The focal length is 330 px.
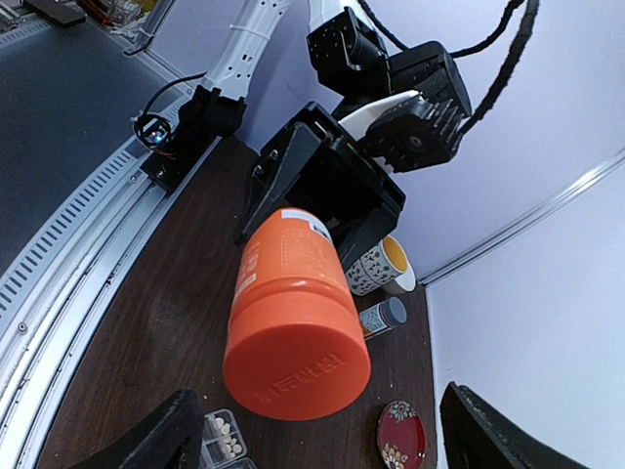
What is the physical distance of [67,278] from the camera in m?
0.31

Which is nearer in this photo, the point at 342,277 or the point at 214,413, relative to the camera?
the point at 342,277

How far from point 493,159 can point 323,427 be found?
27.06 inches

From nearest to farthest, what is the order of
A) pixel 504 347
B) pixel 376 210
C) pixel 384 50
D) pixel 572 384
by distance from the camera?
1. pixel 376 210
2. pixel 384 50
3. pixel 572 384
4. pixel 504 347

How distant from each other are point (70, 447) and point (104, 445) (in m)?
0.04

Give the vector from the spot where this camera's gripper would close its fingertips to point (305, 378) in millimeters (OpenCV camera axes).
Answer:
(-6, -5, 12)

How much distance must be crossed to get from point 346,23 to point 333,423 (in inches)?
21.23

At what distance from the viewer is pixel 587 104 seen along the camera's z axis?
1.857 ft

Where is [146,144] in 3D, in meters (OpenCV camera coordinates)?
(-0.283, -0.146, 0.489)

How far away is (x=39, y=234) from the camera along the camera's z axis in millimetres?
305

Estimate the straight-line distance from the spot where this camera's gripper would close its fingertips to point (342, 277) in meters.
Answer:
0.06

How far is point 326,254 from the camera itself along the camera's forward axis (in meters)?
0.14

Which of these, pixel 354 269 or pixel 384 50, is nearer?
pixel 384 50

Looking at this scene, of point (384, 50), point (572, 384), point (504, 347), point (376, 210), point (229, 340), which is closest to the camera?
point (229, 340)

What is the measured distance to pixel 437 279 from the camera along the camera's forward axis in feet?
3.18

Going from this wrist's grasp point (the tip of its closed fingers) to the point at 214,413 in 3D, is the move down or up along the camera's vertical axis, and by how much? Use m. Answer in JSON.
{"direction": "down", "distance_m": 0.167}

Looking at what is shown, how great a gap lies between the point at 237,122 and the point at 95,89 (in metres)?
0.29

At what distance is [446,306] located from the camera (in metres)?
0.88

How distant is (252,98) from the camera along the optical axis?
68.0 centimetres

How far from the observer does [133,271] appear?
384mm

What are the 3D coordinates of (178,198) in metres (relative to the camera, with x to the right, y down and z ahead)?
(-0.222, -0.053, 0.496)

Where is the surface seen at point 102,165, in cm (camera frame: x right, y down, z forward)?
(-32.1, -9.9, 41.6)

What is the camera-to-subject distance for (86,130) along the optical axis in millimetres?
419

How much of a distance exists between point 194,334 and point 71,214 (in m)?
0.23

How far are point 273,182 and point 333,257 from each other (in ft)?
0.20

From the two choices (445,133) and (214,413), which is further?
(214,413)

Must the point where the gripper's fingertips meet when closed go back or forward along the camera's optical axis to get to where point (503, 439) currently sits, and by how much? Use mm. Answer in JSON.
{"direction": "back", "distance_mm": 33}
